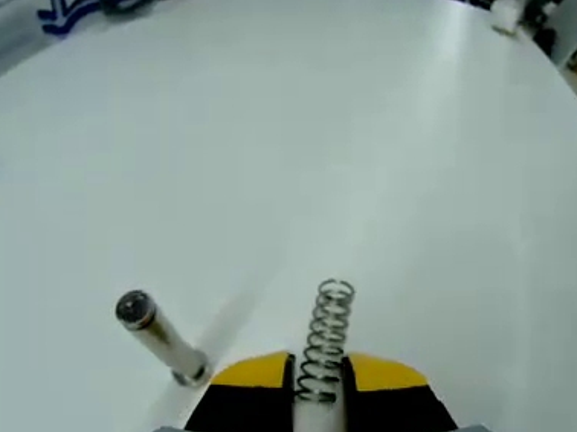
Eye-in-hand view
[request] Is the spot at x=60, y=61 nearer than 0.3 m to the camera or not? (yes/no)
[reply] no
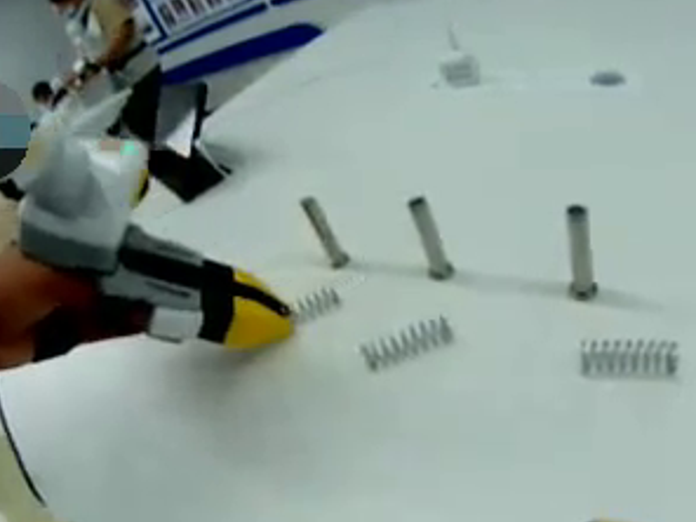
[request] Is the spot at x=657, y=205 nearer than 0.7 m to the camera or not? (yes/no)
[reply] yes
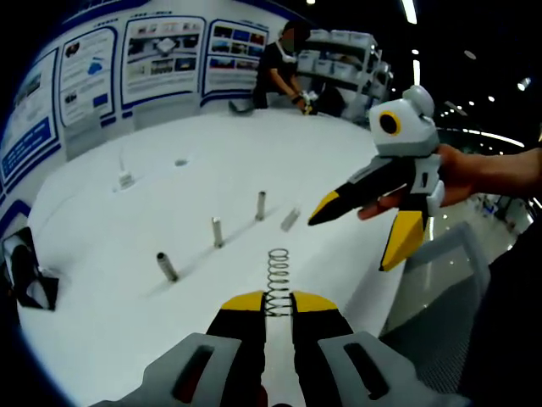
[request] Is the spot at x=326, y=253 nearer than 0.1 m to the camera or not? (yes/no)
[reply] no
